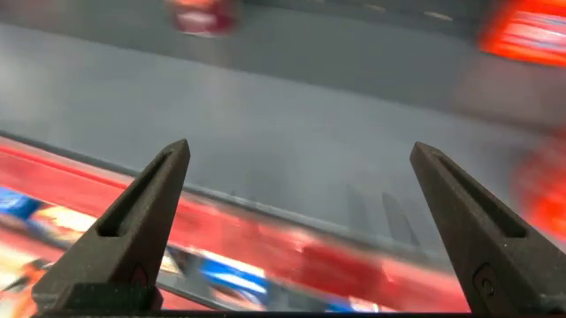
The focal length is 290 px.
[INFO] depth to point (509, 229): 3.1 inches
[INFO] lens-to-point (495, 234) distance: 3.0 inches
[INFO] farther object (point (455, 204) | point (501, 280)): point (455, 204)
